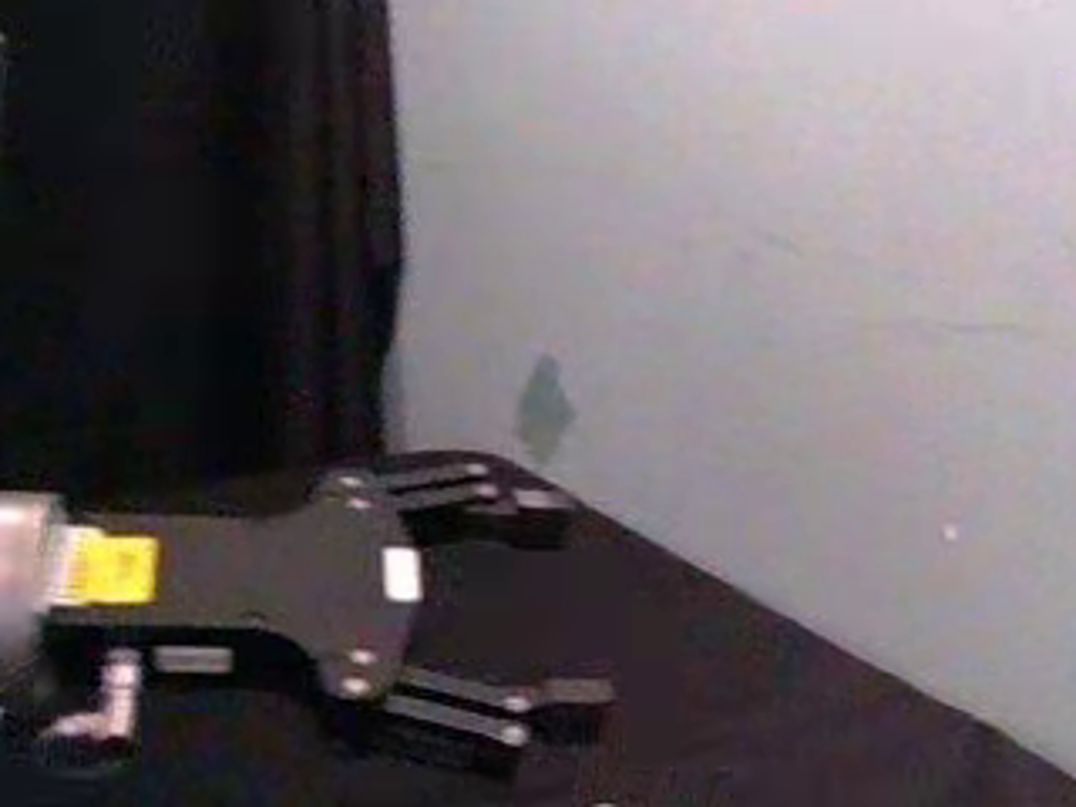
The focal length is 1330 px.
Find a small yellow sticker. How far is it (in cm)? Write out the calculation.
Position in the image: (112, 563)
Opposite edges: (68, 566), (156, 566)
Size in pixels = 156 - 68 = 88 px
Physical size: about 2.3 cm
Depth = focal length * physical size / size in pixels = 1330 * 2.3 / 88 = 34.8 cm
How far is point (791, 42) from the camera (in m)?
0.615
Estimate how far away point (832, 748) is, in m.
0.543
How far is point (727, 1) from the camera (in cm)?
64.7
